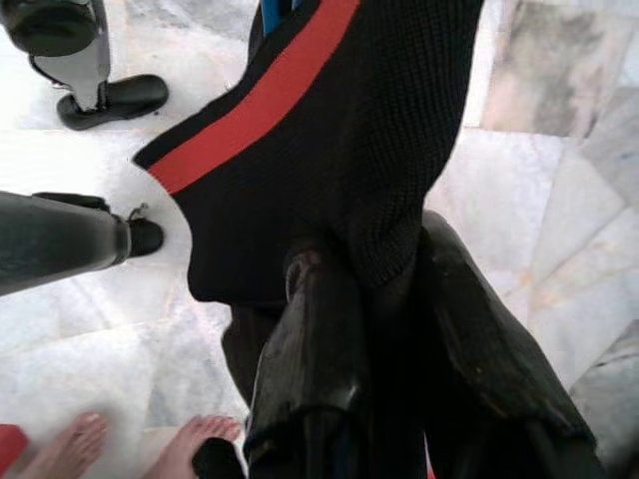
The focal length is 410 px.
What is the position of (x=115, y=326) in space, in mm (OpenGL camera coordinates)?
(-377, -169, -743)

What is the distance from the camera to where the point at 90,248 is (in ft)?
1.155

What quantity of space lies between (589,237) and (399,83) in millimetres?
1104

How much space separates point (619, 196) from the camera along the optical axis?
3.214 ft

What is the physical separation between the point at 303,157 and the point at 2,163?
0.811 metres

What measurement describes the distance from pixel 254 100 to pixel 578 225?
41.51 inches

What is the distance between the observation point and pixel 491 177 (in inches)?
35.82

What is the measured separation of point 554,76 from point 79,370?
1178 mm

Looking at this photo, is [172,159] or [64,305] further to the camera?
[64,305]

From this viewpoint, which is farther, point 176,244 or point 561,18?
point 561,18

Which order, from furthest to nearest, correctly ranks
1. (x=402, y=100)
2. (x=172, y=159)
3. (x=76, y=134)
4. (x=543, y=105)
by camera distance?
(x=543, y=105) → (x=76, y=134) → (x=172, y=159) → (x=402, y=100)

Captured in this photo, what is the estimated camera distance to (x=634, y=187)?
98.7 cm

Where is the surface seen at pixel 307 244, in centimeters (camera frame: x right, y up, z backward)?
(-0.2, -0.2, -7.6)

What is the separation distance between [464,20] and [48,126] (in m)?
0.830

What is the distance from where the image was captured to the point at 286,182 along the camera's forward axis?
11.6 cm

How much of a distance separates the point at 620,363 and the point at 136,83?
1.235 metres

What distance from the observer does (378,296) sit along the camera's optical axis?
6.8cm

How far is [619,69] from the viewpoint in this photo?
970 mm

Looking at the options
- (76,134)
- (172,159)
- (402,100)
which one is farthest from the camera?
(76,134)

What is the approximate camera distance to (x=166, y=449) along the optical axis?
771 millimetres

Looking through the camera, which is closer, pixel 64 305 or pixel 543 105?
pixel 64 305

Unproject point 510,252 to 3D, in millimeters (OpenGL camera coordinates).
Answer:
(437, -41, -922)

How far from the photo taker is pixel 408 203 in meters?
0.064
